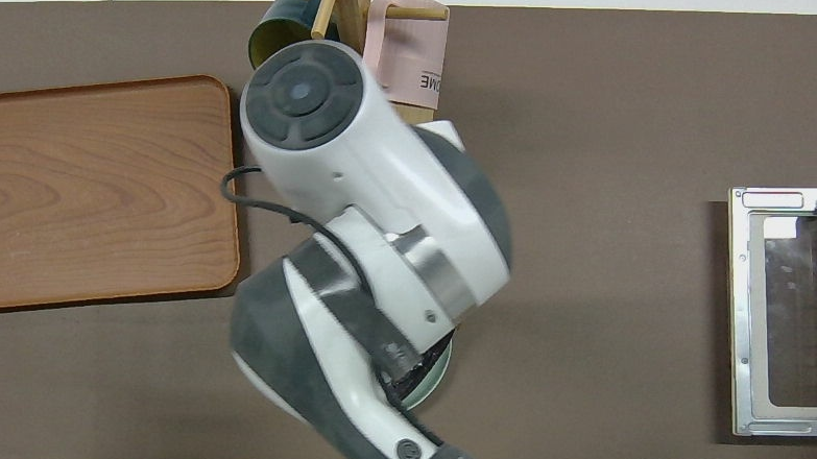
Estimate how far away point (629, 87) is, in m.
0.88
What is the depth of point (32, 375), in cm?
84.3
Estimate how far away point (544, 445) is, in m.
0.84
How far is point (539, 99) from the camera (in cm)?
88.1
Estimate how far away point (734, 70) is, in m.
0.88
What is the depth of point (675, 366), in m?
0.85
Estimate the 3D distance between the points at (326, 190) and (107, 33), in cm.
64.8
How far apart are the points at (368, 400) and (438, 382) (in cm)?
46.7
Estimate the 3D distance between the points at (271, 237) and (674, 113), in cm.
52.0
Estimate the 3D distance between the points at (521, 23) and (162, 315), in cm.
56.8
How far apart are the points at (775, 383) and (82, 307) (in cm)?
82.4
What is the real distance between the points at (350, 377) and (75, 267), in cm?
60.6
